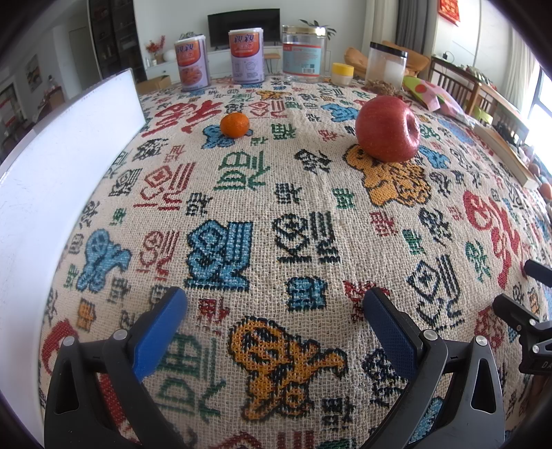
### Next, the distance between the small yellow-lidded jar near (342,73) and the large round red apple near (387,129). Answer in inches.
11.4 inches

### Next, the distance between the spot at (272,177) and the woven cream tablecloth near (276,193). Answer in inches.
0.7 inches

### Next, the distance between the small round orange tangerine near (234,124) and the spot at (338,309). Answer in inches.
7.4 inches

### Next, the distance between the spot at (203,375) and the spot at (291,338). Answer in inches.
2.0 inches

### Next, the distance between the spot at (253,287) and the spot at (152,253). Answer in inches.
2.9 inches

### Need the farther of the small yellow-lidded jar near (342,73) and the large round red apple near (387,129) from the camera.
The small yellow-lidded jar

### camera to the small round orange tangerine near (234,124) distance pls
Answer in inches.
7.7 inches

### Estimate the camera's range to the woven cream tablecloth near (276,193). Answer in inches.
6.3 inches

